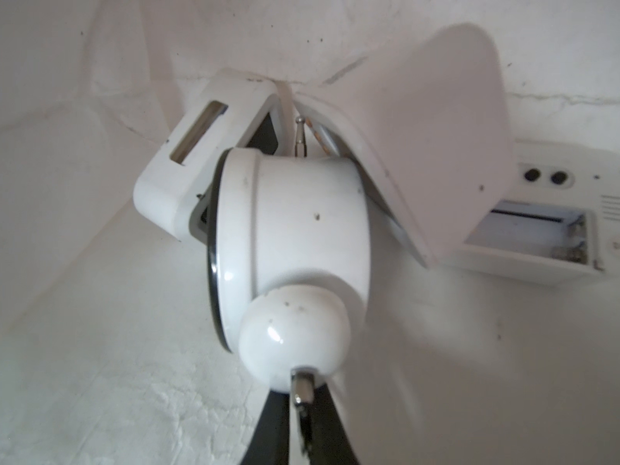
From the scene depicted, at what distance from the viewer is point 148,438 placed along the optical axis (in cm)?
10.1

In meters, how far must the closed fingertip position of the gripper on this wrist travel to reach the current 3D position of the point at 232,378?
0.046

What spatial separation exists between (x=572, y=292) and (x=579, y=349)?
0.96 inches

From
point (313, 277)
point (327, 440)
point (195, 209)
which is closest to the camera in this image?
point (327, 440)

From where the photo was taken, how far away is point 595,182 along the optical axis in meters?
0.117

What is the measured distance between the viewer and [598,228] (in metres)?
0.111

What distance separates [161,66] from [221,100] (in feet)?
0.214

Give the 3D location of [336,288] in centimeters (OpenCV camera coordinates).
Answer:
(0.9, 1.7, 8.7)

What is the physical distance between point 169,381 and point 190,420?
0.018m

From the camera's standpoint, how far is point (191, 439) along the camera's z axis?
0.347 ft

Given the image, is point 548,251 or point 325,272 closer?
point 325,272

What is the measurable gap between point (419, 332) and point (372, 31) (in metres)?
0.143

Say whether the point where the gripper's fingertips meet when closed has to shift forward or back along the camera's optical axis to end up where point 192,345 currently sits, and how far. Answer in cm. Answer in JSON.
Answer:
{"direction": "forward", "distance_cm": 3.3}

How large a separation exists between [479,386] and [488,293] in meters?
0.041

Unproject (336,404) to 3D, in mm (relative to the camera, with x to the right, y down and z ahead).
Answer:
(13, 78, 126)

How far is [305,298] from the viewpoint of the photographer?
0.078m

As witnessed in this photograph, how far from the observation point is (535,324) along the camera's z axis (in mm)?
130

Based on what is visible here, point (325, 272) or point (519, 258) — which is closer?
point (325, 272)

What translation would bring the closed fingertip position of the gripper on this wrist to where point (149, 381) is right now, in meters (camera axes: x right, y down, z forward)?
(-0.069, 0.012, 0.019)

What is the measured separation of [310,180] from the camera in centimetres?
9.5

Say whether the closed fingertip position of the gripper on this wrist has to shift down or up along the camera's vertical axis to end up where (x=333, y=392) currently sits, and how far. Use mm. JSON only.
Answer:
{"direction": "down", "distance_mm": 22}

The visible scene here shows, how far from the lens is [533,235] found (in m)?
0.117

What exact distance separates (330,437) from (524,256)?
104mm

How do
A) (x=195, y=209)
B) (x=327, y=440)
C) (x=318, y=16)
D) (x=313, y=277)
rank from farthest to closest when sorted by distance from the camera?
(x=318, y=16), (x=195, y=209), (x=313, y=277), (x=327, y=440)

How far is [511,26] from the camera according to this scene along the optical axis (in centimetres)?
11.8

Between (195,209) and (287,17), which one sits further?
(287,17)

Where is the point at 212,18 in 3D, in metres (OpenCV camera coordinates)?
(-0.056, -0.112, 0.145)
